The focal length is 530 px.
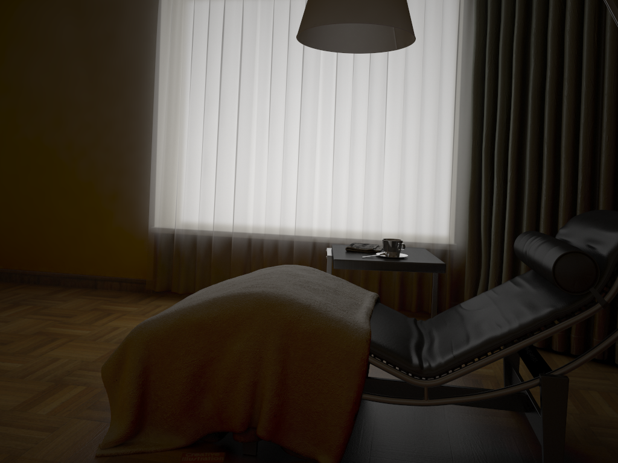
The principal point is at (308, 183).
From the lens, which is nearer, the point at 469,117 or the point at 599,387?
the point at 599,387

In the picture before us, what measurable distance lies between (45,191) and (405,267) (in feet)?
9.48

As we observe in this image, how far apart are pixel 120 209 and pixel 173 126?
742 millimetres

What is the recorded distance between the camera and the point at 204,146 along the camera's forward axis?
362 cm

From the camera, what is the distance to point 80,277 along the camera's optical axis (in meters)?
3.91

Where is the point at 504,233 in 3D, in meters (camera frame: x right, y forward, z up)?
(1.13, 3.06, -0.29)

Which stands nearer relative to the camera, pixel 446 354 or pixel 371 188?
pixel 446 354

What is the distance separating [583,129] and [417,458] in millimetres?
1838

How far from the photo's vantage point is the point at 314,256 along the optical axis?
11.6ft

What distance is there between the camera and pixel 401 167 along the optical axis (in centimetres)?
339

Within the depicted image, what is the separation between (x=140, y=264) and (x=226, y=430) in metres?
2.36

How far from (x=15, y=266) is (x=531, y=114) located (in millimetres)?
3733

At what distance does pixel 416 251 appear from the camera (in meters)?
2.71

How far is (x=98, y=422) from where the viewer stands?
1855 millimetres

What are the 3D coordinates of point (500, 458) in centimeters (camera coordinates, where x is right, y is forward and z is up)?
(61, 171, -88)

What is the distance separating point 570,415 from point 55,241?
3486mm

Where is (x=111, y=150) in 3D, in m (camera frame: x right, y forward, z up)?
(-1.43, 3.86, 0.24)

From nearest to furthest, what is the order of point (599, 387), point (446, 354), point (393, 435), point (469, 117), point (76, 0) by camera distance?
point (446, 354) → point (393, 435) → point (599, 387) → point (469, 117) → point (76, 0)

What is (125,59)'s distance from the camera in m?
3.84

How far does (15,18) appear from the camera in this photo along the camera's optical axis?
13.1 feet

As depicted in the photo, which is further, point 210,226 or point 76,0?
point 76,0

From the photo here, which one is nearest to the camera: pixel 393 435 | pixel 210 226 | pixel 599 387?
pixel 393 435

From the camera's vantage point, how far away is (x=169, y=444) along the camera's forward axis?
5.58 ft
